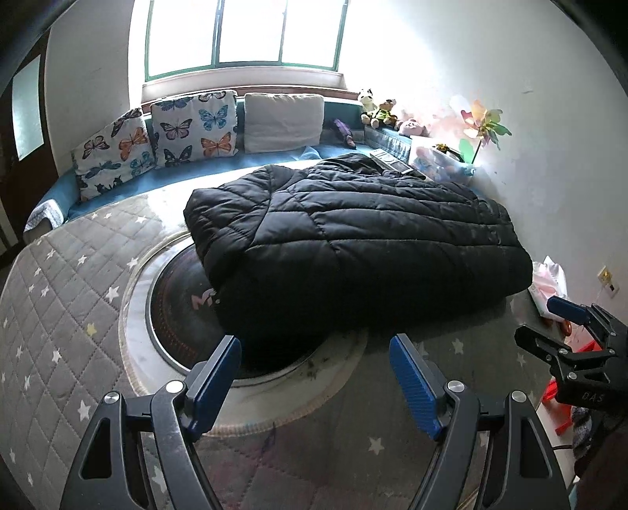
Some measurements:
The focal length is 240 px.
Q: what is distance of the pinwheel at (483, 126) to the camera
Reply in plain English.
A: I'd estimate 103.6 centimeters.
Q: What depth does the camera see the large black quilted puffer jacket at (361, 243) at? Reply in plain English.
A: Roughly 19.5 centimeters.
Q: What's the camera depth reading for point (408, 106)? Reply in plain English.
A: It's about 187.2 centimeters away.
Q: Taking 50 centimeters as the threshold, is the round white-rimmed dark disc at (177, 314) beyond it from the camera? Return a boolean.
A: False
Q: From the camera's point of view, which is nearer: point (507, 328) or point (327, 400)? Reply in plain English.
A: Point (327, 400) is closest.
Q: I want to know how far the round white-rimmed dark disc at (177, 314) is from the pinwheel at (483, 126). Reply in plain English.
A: Estimated: 173.1 centimeters.
